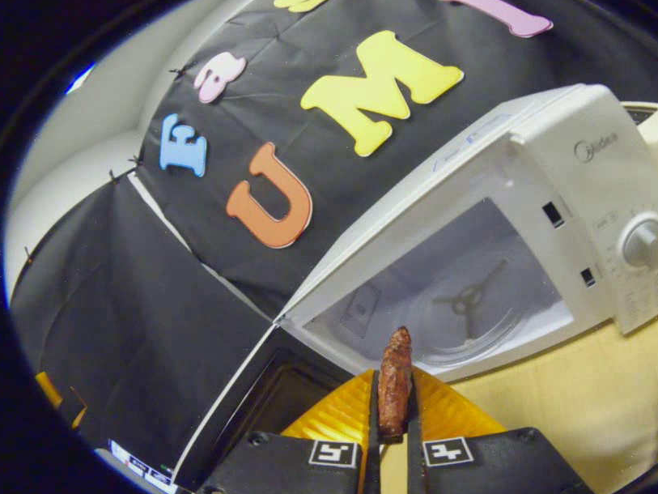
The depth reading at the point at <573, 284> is 143 mm.
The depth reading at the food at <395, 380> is 94 mm.
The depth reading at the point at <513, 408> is 166 mm.
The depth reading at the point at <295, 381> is 253 mm.
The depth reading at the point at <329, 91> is 585 mm.
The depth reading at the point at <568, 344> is 168 mm.
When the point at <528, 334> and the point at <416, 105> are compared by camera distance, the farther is the point at <416, 105>.
